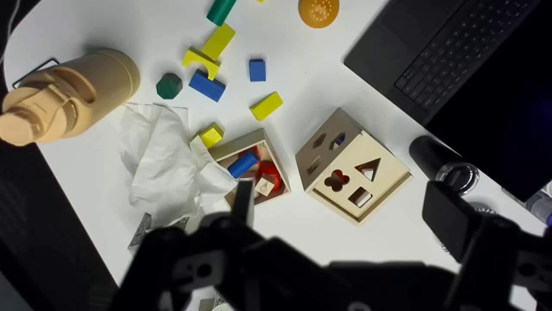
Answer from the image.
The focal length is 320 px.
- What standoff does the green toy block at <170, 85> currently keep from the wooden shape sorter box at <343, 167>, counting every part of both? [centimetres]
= 25.2
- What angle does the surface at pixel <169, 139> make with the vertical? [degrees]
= 58
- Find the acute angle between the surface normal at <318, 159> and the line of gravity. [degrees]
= 90
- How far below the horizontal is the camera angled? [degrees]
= 64
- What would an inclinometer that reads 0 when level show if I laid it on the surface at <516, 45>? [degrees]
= 13
